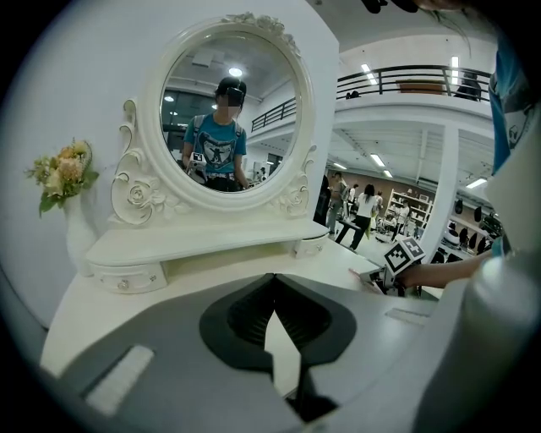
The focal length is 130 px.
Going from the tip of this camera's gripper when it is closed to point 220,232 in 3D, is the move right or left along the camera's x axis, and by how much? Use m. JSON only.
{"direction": "left", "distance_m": 0.152}

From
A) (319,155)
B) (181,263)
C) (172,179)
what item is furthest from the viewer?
(319,155)

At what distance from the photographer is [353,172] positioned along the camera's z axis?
14.179ft

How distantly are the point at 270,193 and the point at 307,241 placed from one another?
8.12 inches

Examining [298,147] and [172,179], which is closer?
[172,179]

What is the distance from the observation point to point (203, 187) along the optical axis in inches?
12.49

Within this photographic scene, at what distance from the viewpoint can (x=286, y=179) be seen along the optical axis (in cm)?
45.0

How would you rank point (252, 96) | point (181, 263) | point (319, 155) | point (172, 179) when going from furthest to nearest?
point (252, 96) > point (319, 155) > point (181, 263) > point (172, 179)

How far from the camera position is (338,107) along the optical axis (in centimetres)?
193.0

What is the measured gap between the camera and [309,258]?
446mm

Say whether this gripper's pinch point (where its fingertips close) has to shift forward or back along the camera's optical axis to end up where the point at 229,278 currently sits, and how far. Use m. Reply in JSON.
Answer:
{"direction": "forward", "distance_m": 0.192}

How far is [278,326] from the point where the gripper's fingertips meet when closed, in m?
0.188

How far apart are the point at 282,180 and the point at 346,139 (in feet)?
11.916

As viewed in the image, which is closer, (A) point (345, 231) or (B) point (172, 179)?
(B) point (172, 179)

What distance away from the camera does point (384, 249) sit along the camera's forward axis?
2712mm

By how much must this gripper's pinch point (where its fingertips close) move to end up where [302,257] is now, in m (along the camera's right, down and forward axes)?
(0.099, 0.096, 0.324)

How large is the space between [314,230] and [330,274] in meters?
0.171

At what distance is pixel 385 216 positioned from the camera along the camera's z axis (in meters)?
3.621

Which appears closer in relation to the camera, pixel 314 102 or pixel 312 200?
pixel 314 102

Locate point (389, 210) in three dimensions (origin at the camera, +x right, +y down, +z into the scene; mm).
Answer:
(4063, -184, 3512)

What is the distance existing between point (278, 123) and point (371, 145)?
309.8cm

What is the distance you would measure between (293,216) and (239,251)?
0.265 meters

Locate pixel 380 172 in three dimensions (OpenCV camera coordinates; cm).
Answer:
(387.2, -151.5, 361.6)

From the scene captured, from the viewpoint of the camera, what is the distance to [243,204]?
1.278 feet

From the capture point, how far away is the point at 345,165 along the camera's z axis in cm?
407.5

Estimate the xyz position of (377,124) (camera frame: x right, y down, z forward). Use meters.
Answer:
(1.915, -1.651, 1.627)

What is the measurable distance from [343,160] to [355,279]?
4.783 meters
